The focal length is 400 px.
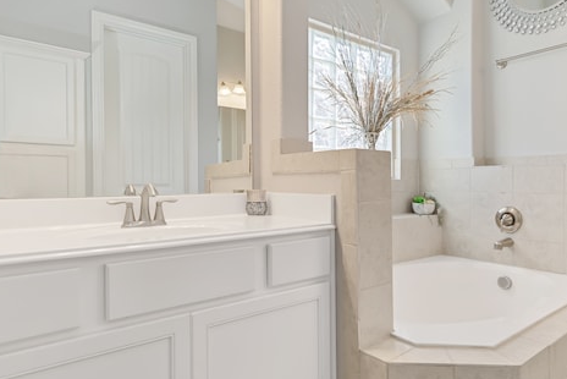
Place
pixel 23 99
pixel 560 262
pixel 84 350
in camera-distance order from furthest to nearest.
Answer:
pixel 560 262 > pixel 23 99 > pixel 84 350

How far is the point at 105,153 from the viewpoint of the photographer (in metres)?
1.56

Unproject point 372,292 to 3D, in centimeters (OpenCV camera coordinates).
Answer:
(31, 36, 138)

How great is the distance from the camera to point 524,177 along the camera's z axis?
227 cm

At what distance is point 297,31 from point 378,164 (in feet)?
2.61

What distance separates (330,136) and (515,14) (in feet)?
4.67

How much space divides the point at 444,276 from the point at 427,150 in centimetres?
95

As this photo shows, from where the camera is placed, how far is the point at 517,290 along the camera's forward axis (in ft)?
7.07

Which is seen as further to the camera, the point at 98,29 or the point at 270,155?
the point at 270,155

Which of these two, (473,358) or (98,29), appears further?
(98,29)

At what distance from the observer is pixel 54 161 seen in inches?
57.8

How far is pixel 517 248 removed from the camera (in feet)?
7.60

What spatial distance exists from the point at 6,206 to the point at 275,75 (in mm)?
1101

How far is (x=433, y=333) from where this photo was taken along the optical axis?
1.39m

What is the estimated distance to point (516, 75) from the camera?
2.48m

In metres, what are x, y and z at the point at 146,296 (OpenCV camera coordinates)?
(-0.35, 0.27, 1.06)

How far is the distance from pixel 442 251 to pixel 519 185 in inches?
27.2

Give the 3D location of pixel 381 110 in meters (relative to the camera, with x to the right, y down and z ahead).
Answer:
(0.52, -0.41, 2.08)

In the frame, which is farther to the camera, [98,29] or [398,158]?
[398,158]

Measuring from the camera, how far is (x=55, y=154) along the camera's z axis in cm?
147

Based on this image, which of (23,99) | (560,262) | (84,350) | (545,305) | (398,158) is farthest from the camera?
(398,158)

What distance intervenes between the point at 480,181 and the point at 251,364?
1.95 metres

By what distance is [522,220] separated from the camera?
90.0 inches
